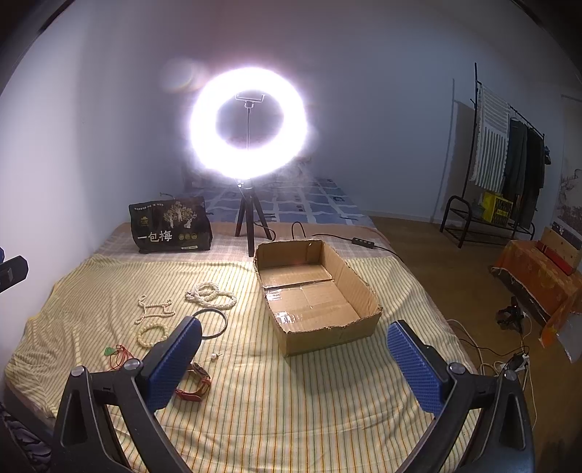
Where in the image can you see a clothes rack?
[506, 153]

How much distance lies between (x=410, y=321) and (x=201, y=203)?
565mm

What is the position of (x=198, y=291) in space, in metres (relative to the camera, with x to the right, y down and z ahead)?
(-0.190, 0.079, 0.421)

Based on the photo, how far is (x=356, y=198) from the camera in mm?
1916

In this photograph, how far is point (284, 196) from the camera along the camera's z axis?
1164mm

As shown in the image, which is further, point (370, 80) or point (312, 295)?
point (370, 80)

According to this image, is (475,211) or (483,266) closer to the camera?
(483,266)

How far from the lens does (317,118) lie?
156.8 centimetres

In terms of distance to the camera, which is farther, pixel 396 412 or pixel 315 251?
pixel 315 251

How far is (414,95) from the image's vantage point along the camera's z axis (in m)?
1.395

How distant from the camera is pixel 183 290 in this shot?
1.436 feet

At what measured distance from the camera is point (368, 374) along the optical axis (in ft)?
0.942

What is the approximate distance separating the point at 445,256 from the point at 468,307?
1.910 feet

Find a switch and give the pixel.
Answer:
(360, 243)

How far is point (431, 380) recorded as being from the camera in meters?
0.060

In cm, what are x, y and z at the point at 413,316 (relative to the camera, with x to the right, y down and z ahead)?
(25.0, 13.0, 40.0)

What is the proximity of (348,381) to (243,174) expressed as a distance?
1.689 feet

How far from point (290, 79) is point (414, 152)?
1248mm

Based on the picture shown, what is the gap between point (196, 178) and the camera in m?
1.233

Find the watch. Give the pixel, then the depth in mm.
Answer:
[195,382], 262 mm
